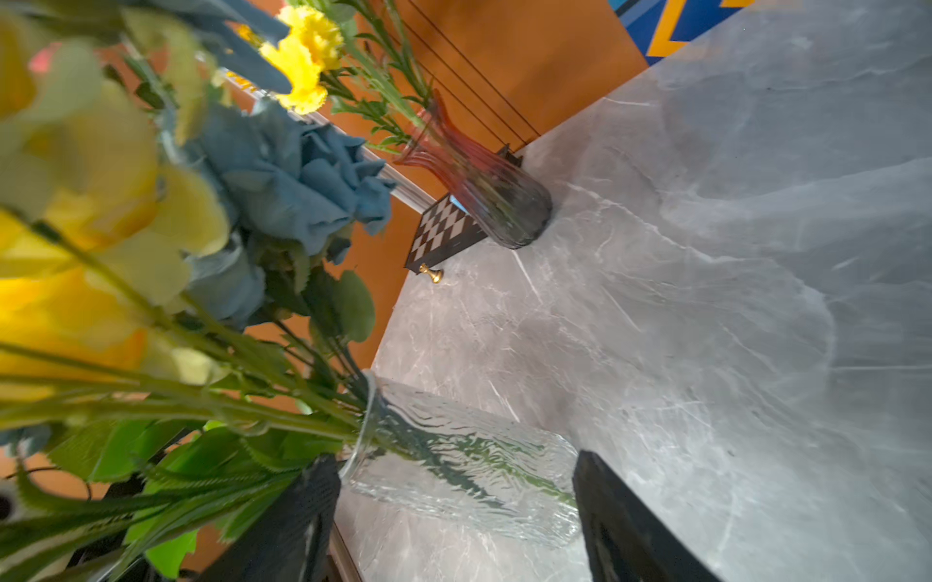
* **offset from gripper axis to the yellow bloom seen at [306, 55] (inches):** left 4.4, up 4.8
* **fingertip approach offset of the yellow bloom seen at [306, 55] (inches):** 8.7
